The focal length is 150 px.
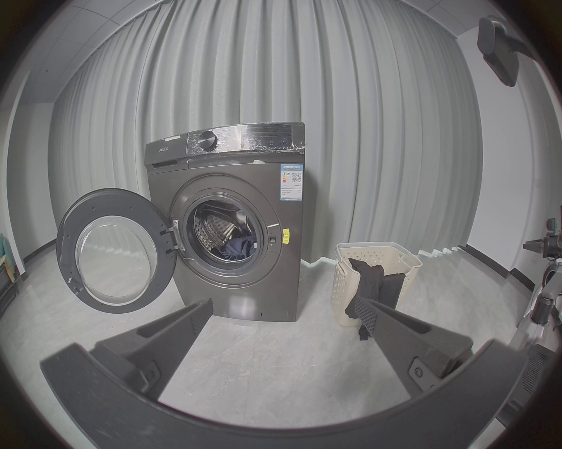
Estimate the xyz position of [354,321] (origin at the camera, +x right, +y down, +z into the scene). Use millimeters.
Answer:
(351, 469, 605)

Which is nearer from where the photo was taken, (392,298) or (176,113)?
(392,298)

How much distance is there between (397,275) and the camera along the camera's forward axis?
50.6cm

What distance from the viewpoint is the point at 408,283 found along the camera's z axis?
53.6 cm

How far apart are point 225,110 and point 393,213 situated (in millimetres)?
1405

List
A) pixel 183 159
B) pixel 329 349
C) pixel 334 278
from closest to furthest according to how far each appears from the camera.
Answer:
pixel 183 159, pixel 329 349, pixel 334 278

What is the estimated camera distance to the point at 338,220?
1085mm

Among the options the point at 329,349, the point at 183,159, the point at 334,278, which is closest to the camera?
the point at 183,159

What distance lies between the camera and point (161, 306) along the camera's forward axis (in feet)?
2.24

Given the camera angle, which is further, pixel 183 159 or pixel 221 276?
pixel 221 276

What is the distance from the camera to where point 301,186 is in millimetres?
454

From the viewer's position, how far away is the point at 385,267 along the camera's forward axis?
2.479ft

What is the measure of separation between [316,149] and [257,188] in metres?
0.64

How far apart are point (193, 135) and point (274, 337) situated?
87.6cm

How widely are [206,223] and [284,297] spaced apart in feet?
1.88

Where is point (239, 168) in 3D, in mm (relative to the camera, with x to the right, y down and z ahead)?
(-128, -169, 440)

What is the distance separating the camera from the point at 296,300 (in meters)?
0.61

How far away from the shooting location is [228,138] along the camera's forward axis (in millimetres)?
410

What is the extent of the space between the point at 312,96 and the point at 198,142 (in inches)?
32.74

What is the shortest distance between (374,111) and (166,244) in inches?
54.95

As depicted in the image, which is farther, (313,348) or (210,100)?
(210,100)

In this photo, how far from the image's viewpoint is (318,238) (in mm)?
1102

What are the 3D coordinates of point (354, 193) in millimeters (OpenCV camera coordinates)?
(511, -211, 980)
